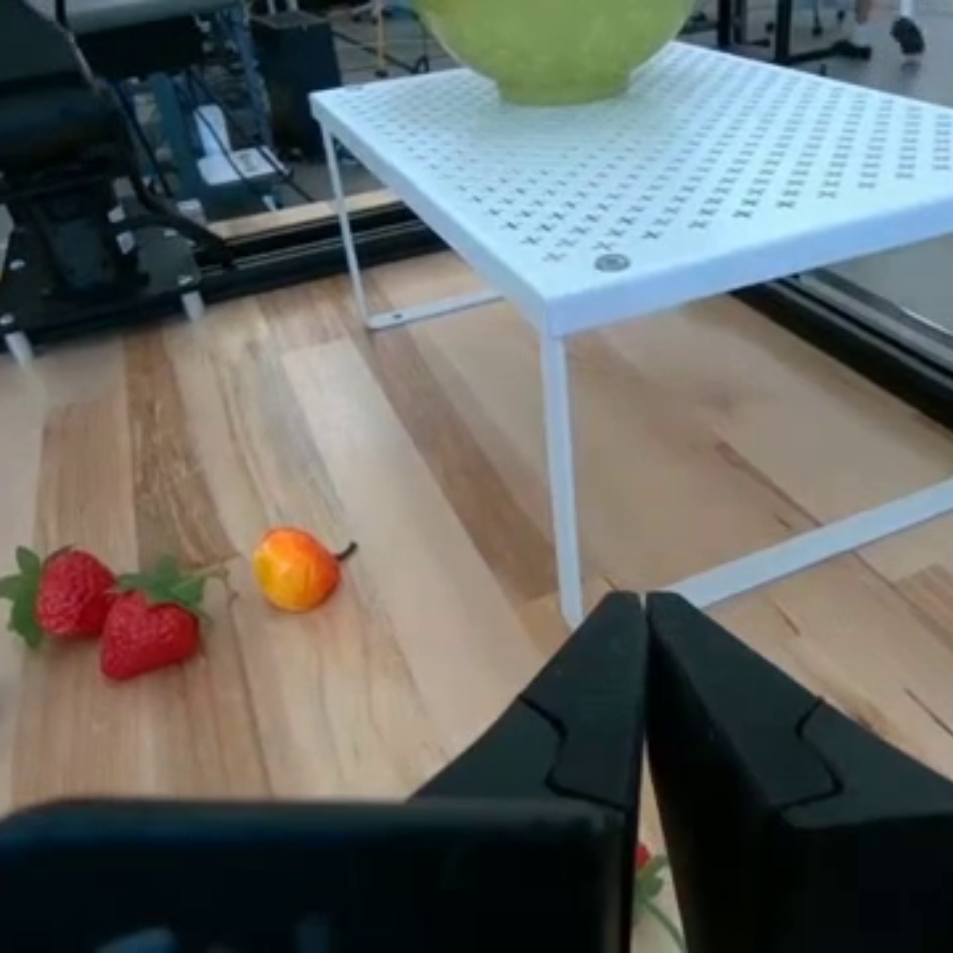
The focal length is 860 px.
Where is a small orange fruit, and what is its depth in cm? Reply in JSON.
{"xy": [292, 559], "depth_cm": 32.7}
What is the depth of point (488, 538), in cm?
36.3
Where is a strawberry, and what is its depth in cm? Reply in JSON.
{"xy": [59, 591], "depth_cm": 31.7}
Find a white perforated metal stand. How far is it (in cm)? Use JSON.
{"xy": [634, 202], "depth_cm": 28.3}
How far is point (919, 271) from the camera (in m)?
2.656
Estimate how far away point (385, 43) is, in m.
3.878
